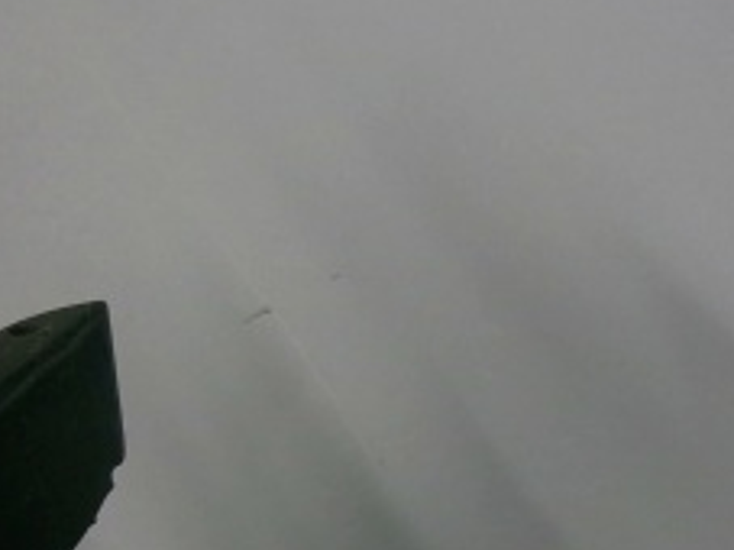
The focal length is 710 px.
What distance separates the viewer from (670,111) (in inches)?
7.07

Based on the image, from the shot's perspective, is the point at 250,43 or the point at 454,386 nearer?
the point at 454,386

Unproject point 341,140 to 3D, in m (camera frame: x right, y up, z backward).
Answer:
(-0.006, 0.034, -0.177)

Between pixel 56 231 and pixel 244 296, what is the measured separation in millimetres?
48

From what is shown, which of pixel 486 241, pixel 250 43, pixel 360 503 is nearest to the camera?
pixel 360 503

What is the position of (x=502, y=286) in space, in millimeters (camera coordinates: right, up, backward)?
(32, -3, -162)

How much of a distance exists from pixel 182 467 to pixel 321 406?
0.102ft

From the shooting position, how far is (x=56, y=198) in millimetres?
172

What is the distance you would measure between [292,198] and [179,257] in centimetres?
3.0

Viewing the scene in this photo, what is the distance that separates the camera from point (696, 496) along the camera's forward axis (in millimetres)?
143

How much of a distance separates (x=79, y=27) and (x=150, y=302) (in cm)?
8.4

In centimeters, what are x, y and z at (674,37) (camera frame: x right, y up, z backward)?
(8.4, 6.5, -18.9)

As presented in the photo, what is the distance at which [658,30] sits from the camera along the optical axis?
0.190 m

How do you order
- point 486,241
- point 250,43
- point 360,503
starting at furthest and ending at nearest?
point 250,43
point 486,241
point 360,503

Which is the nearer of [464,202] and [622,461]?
[622,461]

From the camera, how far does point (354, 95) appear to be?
0.599ft

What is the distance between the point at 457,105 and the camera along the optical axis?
0.594 feet

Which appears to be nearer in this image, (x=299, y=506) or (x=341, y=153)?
(x=299, y=506)

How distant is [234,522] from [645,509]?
0.084 m

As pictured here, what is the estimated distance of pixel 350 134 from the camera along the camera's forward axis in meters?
0.178

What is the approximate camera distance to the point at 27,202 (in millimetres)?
172

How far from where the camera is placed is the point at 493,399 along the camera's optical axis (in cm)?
15.2

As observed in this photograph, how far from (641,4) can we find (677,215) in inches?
2.60
